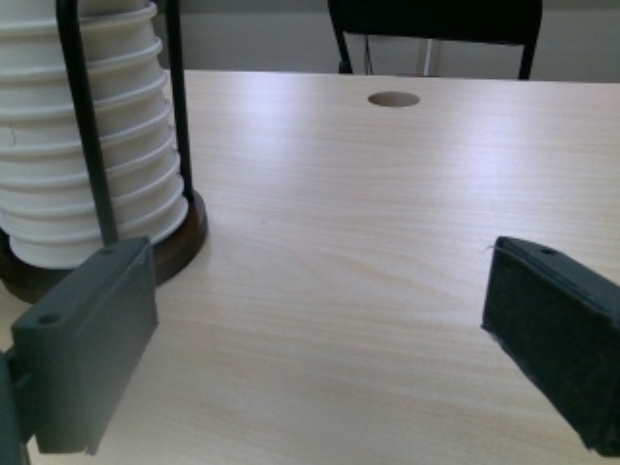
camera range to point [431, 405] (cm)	14.4
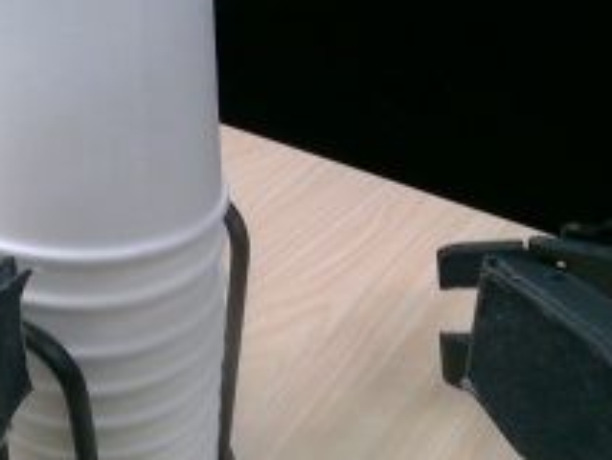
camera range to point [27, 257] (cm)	15.4
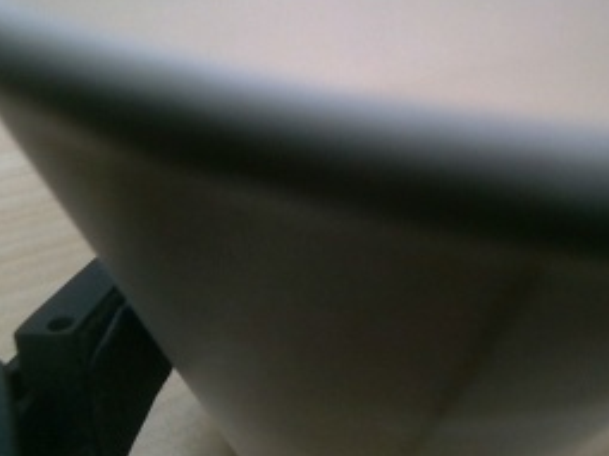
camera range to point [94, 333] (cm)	6.8
